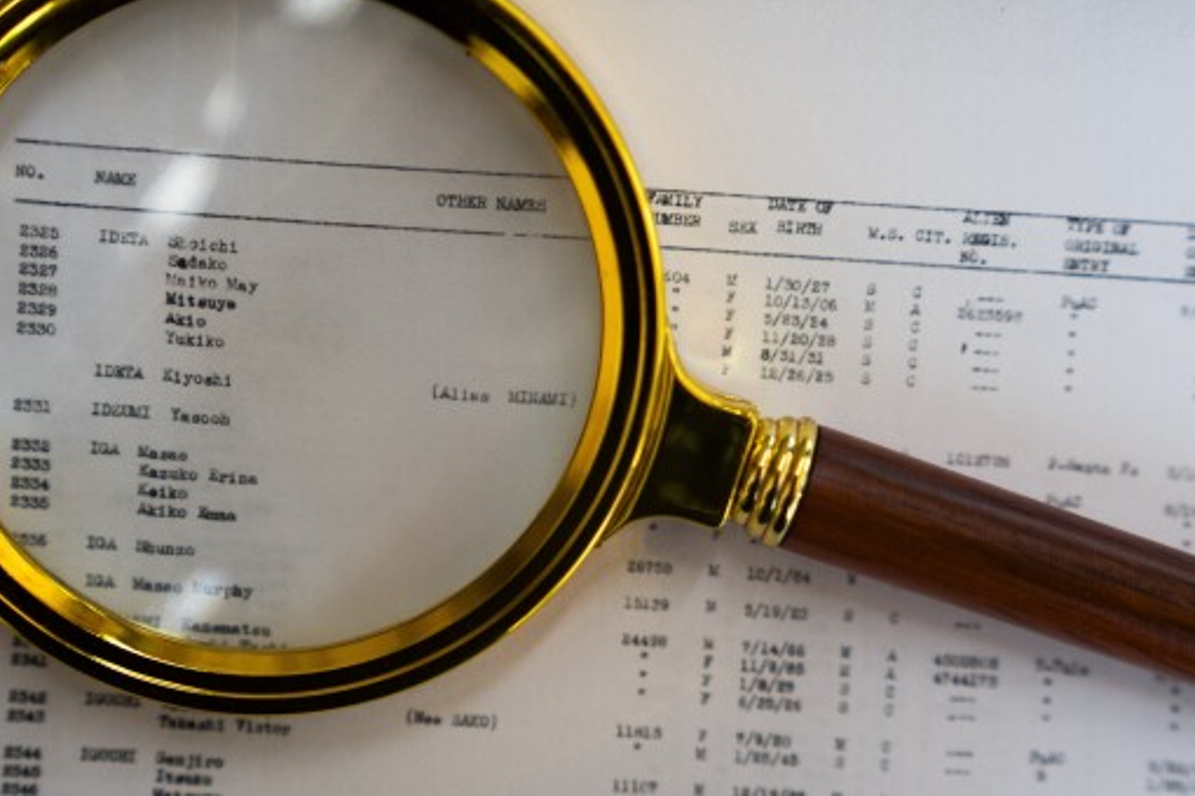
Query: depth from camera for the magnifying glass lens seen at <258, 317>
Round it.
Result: about 22cm
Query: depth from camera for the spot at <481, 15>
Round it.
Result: about 21cm
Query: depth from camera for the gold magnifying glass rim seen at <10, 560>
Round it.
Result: about 21cm
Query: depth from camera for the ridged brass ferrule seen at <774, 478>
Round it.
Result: about 21cm
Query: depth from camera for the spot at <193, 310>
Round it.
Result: about 22cm
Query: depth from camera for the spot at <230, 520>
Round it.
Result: about 22cm
